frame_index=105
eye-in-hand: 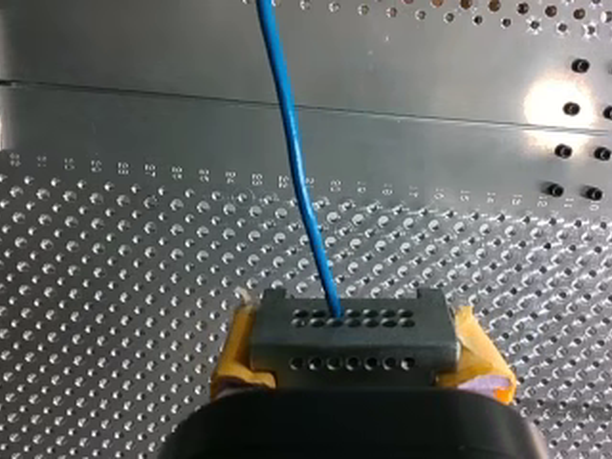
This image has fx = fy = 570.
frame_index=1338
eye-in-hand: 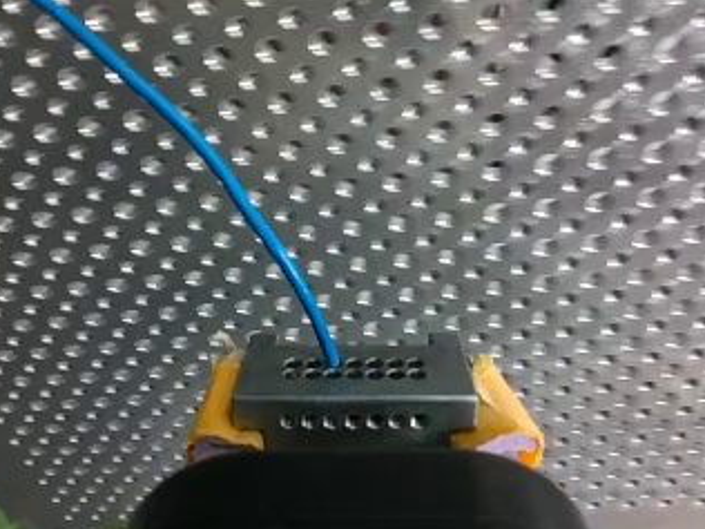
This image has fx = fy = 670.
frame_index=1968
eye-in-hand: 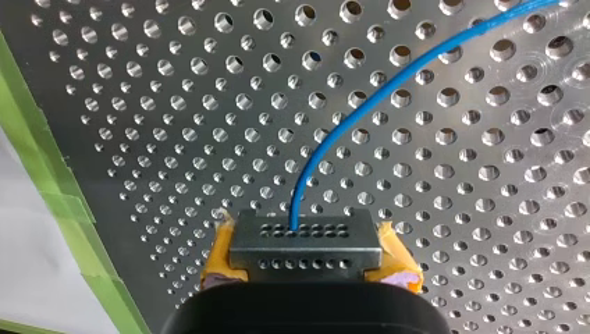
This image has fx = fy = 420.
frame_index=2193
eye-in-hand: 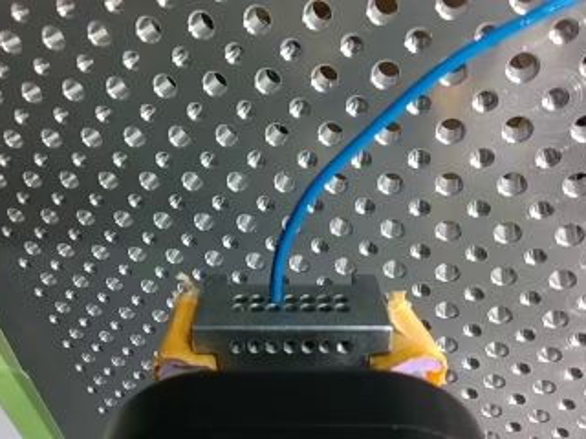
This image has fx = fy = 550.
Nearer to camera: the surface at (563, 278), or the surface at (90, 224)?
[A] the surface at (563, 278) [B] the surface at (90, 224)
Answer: A
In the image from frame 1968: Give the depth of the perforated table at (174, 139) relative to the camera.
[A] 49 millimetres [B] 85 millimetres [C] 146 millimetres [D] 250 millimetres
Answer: D
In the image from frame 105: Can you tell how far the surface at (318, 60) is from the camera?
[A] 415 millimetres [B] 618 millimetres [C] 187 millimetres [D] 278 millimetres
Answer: A
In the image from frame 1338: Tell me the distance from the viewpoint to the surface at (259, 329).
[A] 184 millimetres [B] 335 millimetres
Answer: B
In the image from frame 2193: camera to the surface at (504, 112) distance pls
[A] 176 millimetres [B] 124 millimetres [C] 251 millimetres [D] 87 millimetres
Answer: A
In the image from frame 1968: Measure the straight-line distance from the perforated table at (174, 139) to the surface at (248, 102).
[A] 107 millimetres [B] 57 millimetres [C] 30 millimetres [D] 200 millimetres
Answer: B
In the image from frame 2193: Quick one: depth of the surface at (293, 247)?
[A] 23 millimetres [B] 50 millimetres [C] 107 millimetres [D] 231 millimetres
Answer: D
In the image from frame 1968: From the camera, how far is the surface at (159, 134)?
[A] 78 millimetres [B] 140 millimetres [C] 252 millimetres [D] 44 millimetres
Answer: C
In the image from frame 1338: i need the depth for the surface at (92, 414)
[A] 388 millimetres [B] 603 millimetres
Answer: A
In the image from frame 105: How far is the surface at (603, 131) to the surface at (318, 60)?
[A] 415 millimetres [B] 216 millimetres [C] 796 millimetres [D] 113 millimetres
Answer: B
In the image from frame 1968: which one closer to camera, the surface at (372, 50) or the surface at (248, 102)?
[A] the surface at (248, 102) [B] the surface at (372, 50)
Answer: B
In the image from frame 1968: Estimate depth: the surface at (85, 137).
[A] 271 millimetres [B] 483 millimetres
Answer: A
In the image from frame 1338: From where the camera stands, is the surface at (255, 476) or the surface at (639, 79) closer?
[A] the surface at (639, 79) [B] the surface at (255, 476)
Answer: B
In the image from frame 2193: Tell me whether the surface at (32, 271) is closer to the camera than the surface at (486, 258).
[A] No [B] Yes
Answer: A
